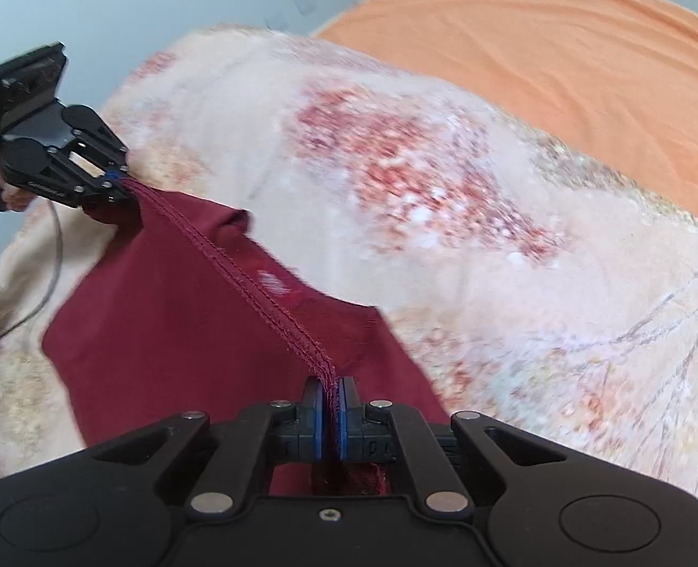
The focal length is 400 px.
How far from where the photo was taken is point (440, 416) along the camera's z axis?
21.0 centimetres

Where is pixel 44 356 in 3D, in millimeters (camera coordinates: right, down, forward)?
(-358, 86, 368)

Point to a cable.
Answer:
(7, 332)

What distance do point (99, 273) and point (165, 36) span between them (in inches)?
51.50

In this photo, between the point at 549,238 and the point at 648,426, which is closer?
the point at 648,426

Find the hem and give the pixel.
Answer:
[245,276]

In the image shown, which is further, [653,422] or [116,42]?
[116,42]

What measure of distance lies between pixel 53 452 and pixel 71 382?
3.22 inches

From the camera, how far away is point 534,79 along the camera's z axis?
1.598 ft

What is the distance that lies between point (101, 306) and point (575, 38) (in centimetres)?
78.9

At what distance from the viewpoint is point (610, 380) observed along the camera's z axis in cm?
19.3

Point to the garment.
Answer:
(176,329)

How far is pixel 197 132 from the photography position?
403 mm

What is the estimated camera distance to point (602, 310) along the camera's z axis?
0.714 feet

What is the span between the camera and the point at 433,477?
63mm

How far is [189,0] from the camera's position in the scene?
3.784ft

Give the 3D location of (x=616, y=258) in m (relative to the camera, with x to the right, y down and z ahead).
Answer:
(0.187, -0.018, 0.235)

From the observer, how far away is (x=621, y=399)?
0.611 feet

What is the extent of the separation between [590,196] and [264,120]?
303 millimetres

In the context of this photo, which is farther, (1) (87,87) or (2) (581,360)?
(1) (87,87)
